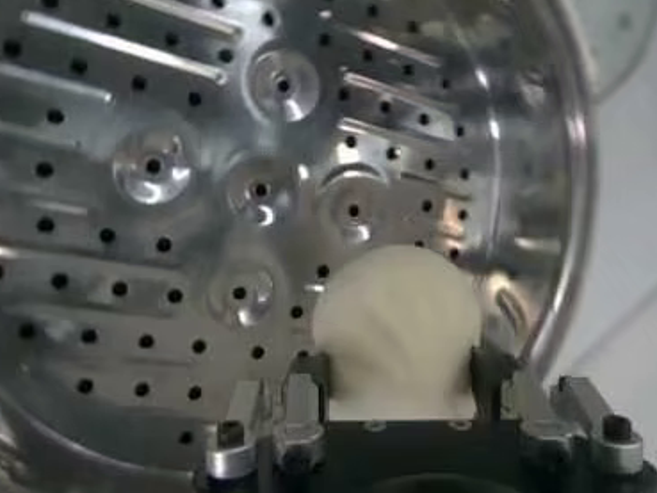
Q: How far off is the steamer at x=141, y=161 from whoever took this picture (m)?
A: 0.269
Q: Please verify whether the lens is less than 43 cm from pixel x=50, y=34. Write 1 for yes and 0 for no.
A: 1
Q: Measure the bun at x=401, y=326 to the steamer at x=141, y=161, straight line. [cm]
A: 13.8
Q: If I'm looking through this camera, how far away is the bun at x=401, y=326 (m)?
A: 0.225
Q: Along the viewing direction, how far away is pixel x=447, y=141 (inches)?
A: 12.9
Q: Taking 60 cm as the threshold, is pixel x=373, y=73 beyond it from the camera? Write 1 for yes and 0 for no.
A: 0
